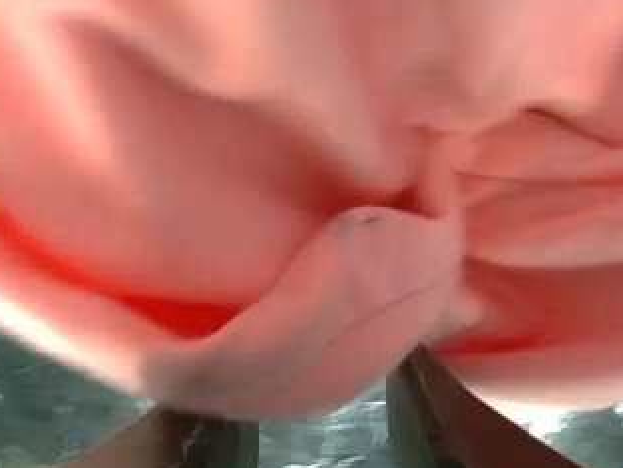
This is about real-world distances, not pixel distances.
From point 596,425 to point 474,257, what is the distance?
0.268 ft

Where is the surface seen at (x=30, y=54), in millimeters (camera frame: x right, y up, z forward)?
(-45, 28, 125)

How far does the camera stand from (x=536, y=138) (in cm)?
12.9

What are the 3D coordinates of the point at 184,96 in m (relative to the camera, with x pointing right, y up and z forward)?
(-0.020, 0.021, 0.123)

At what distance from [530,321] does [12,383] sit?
0.567 feet

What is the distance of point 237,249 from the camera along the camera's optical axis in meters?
0.13

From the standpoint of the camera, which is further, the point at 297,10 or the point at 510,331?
the point at 510,331

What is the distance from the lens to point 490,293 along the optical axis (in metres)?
0.14

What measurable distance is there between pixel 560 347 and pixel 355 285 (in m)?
0.04

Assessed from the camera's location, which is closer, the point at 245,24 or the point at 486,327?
the point at 245,24

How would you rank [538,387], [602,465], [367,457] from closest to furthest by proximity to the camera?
[602,465]
[538,387]
[367,457]

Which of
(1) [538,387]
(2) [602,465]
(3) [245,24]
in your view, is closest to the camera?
(2) [602,465]

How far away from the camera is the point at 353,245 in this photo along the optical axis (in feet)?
0.40

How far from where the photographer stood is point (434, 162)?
131 millimetres

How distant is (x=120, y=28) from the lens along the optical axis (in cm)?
11.8

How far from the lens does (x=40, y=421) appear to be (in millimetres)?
254

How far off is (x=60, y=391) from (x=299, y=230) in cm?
14.1

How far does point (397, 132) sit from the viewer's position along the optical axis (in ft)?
0.42

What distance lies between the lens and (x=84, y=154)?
0.418 ft

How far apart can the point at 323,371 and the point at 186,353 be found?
2.3 centimetres

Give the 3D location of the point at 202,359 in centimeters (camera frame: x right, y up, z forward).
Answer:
(-1.6, -1.9, 11.7)

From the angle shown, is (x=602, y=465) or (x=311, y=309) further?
(x=311, y=309)

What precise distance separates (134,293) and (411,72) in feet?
0.20
